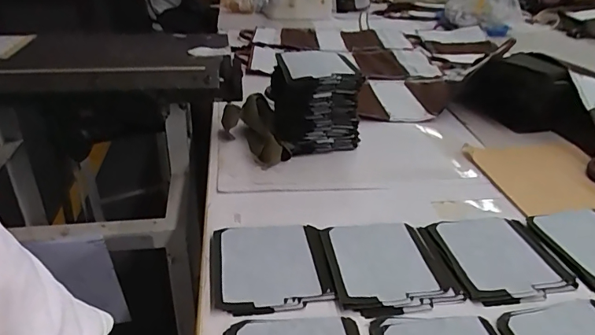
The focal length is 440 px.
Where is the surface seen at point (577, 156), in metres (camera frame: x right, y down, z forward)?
(0.484, -0.018, 0.768)

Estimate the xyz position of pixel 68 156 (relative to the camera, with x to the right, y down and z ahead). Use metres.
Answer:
(-0.425, -0.021, 0.822)

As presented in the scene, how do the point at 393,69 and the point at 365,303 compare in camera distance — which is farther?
the point at 393,69

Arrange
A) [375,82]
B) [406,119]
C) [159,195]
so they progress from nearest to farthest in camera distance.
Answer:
[406,119] → [375,82] → [159,195]

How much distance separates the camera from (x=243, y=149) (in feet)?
2.503

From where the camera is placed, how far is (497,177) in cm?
79.0

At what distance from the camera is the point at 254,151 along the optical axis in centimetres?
75.7

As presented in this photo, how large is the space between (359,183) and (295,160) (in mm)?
115

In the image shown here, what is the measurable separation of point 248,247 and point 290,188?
0.150 metres

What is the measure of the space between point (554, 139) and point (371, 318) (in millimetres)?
611

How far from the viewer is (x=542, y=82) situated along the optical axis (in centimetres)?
88.4

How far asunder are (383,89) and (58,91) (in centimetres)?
73.0

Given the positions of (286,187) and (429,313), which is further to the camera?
(286,187)

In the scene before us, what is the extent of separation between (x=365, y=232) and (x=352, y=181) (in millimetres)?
145

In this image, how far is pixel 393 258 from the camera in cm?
53.4

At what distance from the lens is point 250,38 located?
49.67 inches

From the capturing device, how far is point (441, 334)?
452 millimetres

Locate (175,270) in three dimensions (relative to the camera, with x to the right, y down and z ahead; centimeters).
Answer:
(-21.5, 18.3, 78.6)

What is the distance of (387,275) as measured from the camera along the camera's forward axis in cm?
50.4

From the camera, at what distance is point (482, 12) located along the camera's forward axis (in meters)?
1.570

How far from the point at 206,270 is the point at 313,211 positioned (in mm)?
182

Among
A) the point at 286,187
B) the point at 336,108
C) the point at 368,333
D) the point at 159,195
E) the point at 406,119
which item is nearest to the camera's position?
the point at 368,333

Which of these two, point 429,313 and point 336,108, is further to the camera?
point 336,108
